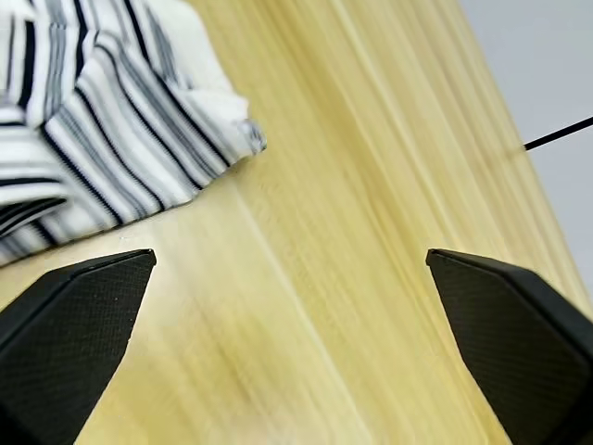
**Question:** Find the real distance, not the image one, between pixel (464, 132) and pixel (508, 119). [m] Just the number.
**Answer:** 0.320

**Question:** Seen from the camera, which is farther off, pixel (519, 161) or pixel (525, 230)?
**Answer:** pixel (519, 161)

**Question:** Tell me the distance from the camera to pixel (508, 119). [m] Just the number.
**Answer:** 0.601

**Question:** How far away does pixel (503, 147) sit from the point where this was shot? [m] Just the number.
**Answer:** 0.504

**Question:** Quick one: depth of pixel (464, 132)? [m] Just the number.
**Answer:** 0.394

**Question:** Quick sanity check: pixel (451, 71) more than 0.9 meters out from the camera?
**Answer:** no

**Question:** i need the depth for pixel (396, 186)
[m] Just the number.
**Answer:** 0.245

**Question:** How far are pixel (451, 71) and pixel (503, 147) from each other? [m] Just the number.
**Answer:** 0.176

